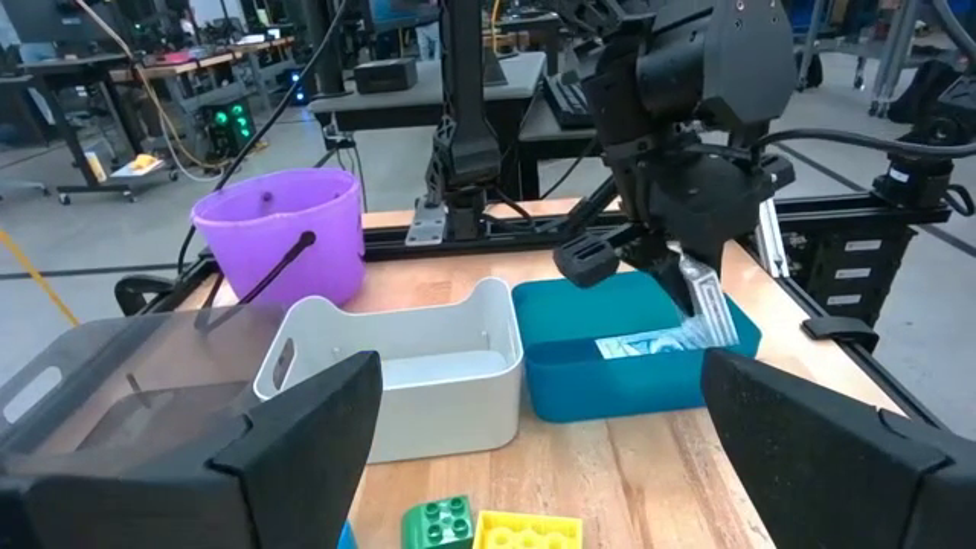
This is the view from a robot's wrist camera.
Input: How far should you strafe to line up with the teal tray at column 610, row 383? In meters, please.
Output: For the teal tray at column 610, row 383: 0.081 meters to the right.
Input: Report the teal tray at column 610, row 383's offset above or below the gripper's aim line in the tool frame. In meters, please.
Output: The TCP, moving up or down in the gripper frame to center on the teal tray at column 610, row 383, needs to go 0.151 meters down.
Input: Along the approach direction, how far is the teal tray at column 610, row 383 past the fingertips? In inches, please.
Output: About 9.3 inches.
